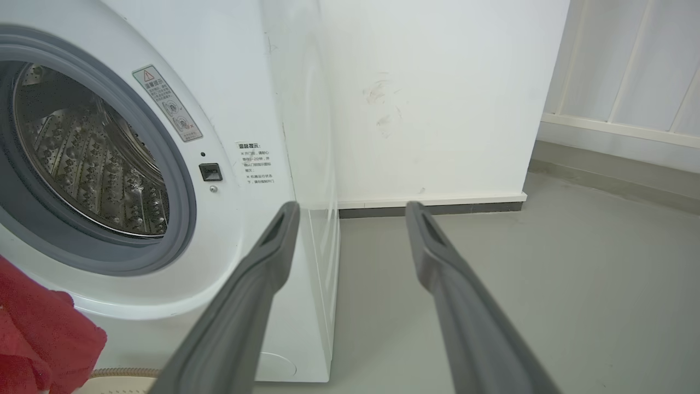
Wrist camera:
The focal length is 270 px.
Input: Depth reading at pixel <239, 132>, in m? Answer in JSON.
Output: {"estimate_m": 0.273}
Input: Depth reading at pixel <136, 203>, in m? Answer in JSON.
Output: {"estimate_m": 0.661}
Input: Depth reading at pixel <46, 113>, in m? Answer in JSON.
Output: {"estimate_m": 0.476}
